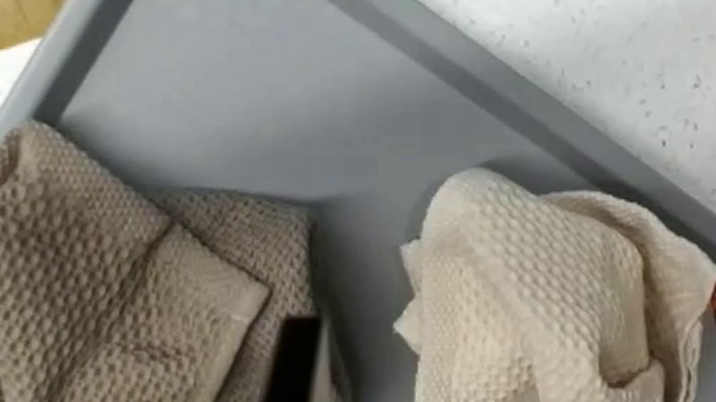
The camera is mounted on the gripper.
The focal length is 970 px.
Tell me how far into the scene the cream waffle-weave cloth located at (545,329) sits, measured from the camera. 35.9 cm.
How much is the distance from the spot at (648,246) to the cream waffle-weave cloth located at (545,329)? 7.7 cm.
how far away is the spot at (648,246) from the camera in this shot 40.6 cm.
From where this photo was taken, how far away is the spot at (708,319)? 46.4 cm.
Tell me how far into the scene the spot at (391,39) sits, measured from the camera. 41.1 cm.
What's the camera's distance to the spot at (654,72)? 43.5 cm.
